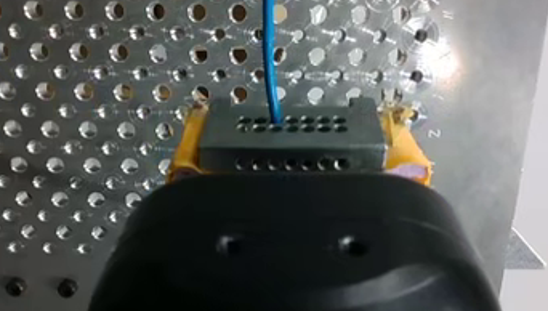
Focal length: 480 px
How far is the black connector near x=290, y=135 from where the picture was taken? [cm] 11.9
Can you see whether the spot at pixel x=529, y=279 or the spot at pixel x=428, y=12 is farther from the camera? spot at pixel x=529, y=279
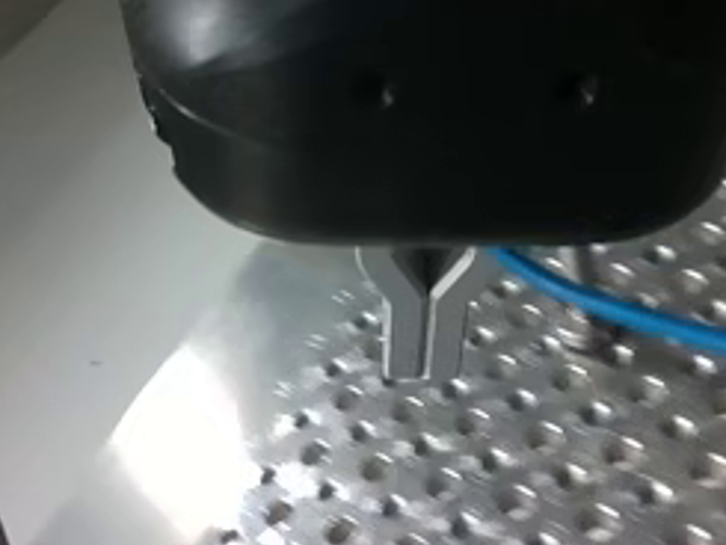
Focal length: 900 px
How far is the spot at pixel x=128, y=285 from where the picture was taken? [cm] 158.5
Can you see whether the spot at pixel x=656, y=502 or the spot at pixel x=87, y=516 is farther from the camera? spot at pixel x=87, y=516
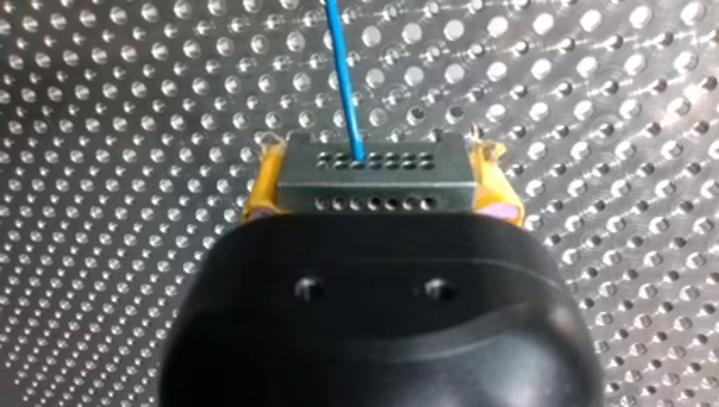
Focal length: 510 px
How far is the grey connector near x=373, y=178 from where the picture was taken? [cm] 11.9
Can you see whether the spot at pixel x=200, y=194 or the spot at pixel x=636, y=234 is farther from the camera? spot at pixel x=200, y=194
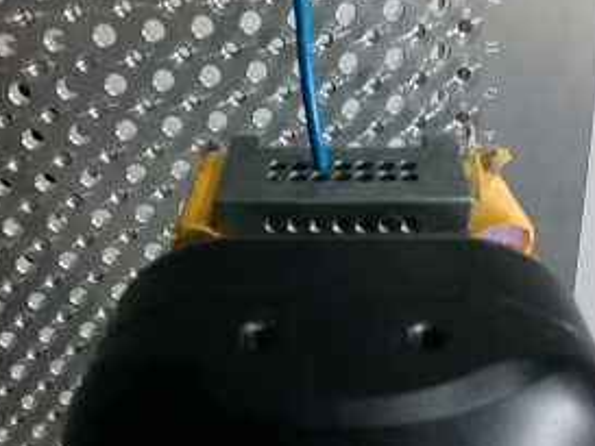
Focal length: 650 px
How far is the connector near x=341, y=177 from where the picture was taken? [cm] 12.7
